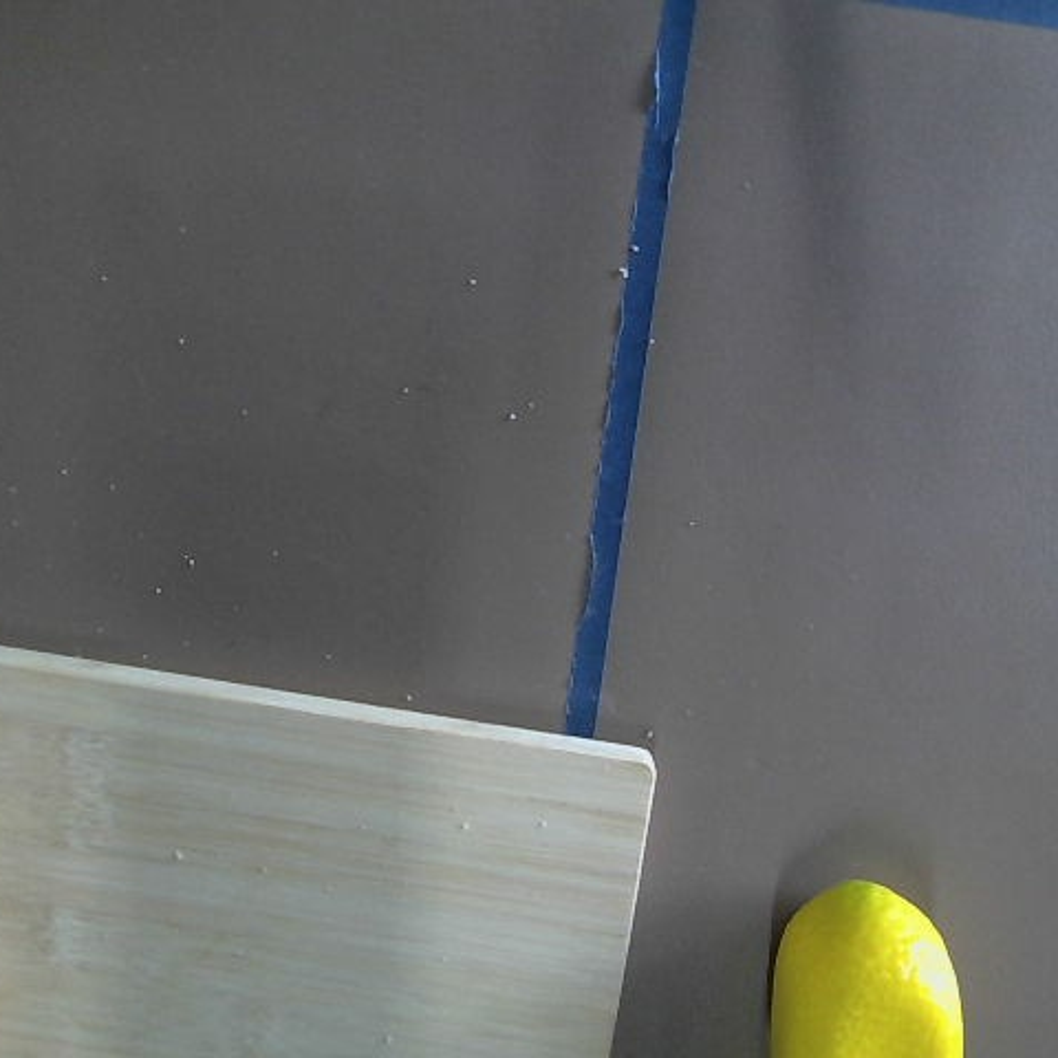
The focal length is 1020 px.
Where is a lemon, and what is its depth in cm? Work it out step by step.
Pixel: (862, 975)
Edge pixels: (776, 968), (953, 968)
Size in the image = 953 − 776 = 177 px
Actual size ≈ 5.1 cm
Depth = focal length × actual size / size in the image = 1020 × 5.1 / 177 = 29.4 cm
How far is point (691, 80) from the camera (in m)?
0.314
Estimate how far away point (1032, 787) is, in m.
0.330
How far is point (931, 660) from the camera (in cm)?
32.7
